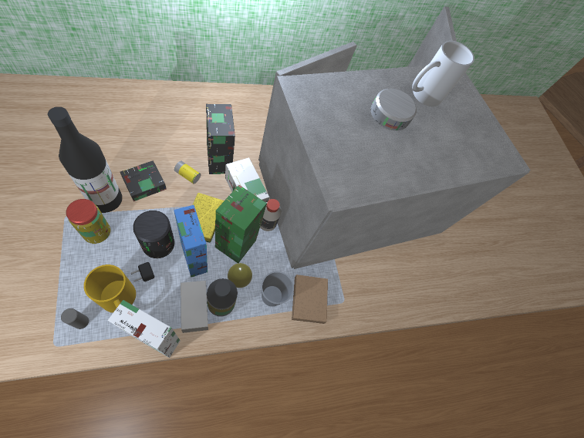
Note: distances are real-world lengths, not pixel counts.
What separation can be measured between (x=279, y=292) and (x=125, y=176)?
47.3 centimetres

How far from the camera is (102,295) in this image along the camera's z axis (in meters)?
0.750

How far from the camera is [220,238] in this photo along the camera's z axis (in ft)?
2.565

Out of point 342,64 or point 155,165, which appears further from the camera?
point 155,165

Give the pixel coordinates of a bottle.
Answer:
(271,215)

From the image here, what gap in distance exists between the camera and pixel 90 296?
661 mm

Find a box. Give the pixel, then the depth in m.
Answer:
(194, 306), 0.739 m

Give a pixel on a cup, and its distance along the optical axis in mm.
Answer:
[276,288], 834 mm

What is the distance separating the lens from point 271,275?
0.782m

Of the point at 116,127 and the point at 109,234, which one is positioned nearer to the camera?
the point at 109,234

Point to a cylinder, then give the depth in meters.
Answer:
[74,318], 0.659 meters

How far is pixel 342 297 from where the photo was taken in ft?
2.829

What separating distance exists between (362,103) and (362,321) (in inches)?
19.78

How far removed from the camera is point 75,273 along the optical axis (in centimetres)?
76.2

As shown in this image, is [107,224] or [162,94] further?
[162,94]

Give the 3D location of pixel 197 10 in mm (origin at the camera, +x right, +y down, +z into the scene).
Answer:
(-235, -523, 868)

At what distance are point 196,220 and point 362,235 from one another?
1.174 ft

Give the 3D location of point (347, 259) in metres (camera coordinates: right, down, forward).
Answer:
(0.145, 0.105, 0.910)

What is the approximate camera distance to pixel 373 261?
0.923 m

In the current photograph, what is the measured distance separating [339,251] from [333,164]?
0.282 metres

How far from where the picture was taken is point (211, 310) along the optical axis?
0.754 metres
